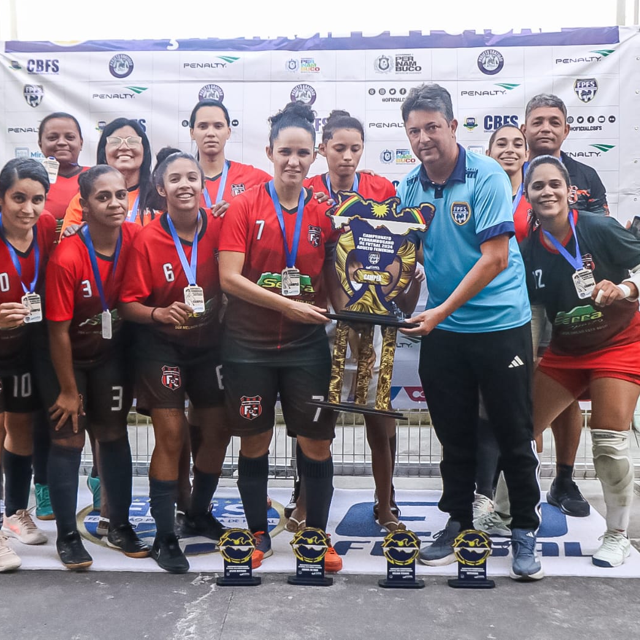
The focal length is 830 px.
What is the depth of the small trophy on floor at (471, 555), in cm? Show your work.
Edge pixels: (471, 529), (471, 588)
Real span parallel to the image plane ≈ 25.8 cm
Span in pixels = 588 - 529 = 59 px
Depth = focal length · real span / span in pixels = 830 · 25.8 / 59 = 362.9 cm
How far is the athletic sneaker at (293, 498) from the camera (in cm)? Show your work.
Edge pixels: (299, 480), (286, 517)
Real span parallel to the image plane ≈ 22.7 cm
Span in pixels = √((299 - 286)² + (517 - 480)²) = 39 px
Depth = focal length · real span / span in pixels = 830 · 22.7 / 39 = 483.1 cm
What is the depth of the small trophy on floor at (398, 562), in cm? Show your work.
Edge pixels: (401, 529), (401, 588)
Real span parallel to the image plane ≈ 25.7 cm
Span in pixels = 588 - 529 = 59 px
Depth = focal length · real span / span in pixels = 830 · 25.7 / 59 = 361.5 cm
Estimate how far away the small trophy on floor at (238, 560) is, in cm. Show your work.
Edge pixels: (238, 528), (238, 586)
Real span parallel to the image plane ≈ 25.3 cm
Span in pixels = 586 - 528 = 58 px
Depth = focal length · real span / span in pixels = 830 · 25.3 / 58 = 362.1 cm
